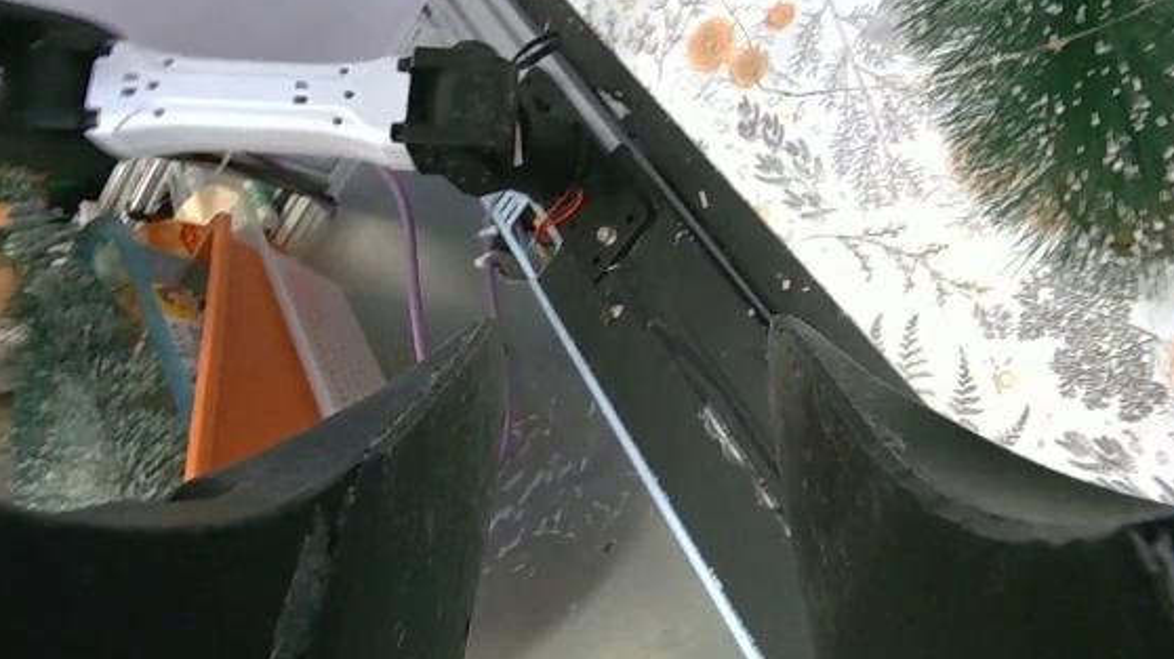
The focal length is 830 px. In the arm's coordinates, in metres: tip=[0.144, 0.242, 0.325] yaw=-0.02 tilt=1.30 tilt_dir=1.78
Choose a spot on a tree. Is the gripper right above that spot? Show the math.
Tree: pixel (1145, 135)
Going straight down, the gripper lands at: (1080, 448)
Offset right in the picture ≈ 0.054 m
Offset up in the picture ≈ 0.139 m
Picture right, in the arm's axes = (cos(yaw), sin(yaw)) = (cos(-0.02), sin(-0.02)) = (1.000, -0.020)
Picture up, in the arm's axes = (-sin(yaw), cos(yaw)) = (0.020, 1.000)
Move = offset right × picture right + offset up × picture up = 0.054 × (1.000, -0.020) + 0.139 × (0.020, 1.000) = (0.057, 0.138) m
Goal = tip + move = (0.144, 0.242) + (0.057, 0.138) = (0.201, 0.380) m
Distance to move = √(0.057² + 0.138²) = 0.149 m
Lined up (within 0.02 m)? 0.149 ≥ 0.02, so no
